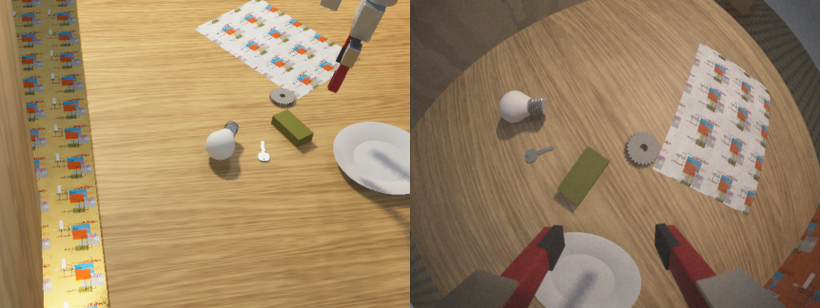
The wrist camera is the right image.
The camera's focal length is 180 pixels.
<question>How far is the bulb at pixel column 521, row 107 away from the key at pixel column 534, row 154? A rough figure will do.</question>
<answer>about 74 mm</answer>
<question>Compared to the plate at pixel column 590, row 275, how much farther from the lens is the spot at column 506, row 72? A rough figure will do.</question>
<answer>about 51 mm</answer>
<question>What's the range from the camera to the block at pixel column 583, row 175? A rough figure will do.</question>
<answer>about 231 mm</answer>
<question>Find the depth of the gear at pixel column 638, row 153. A rough figure will do.</question>
<answer>about 249 mm</answer>
